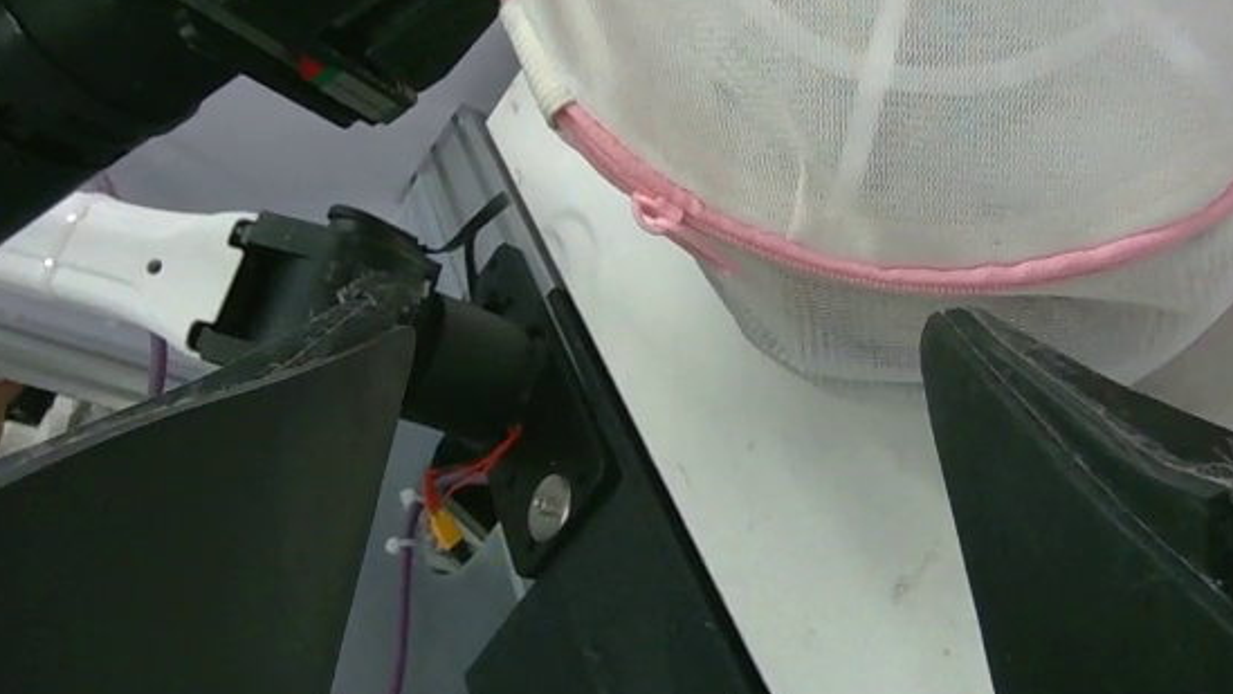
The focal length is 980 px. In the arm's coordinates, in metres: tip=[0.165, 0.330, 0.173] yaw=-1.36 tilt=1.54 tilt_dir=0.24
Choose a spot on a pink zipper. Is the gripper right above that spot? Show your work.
Pink zipper: pixel (1083, 257)
Spot straight below the gripper: (1168, 558)
Error right in the picture ≈ 0.043 m, after correcting for the viewing angle (in raw pixels, the point is left of the landing spot)
Error up in the picture ≈ 0.016 m
Picture right, in the arm's axes = (cos(yaw), sin(yaw)) = (cos(-1.36), sin(-1.36)) = (0.209, -0.978)
Picture up, in the arm's axes = (-sin(yaw), cos(yaw)) = (0.978, 0.209)
Move = error right × picture right + error up × picture up = 0.043 × (0.209, -0.978) + 0.016 × (0.978, 0.209) = (0.025, -0.039) m
Target = tip + move = (0.165, 0.330) + (0.025, -0.039) = (0.190, 0.291) m
Distance to move = √(0.025² + (-0.039)²) = 0.046 m
Lined up (within 0.02 m)? 0.046 ≥ 0.02, so no
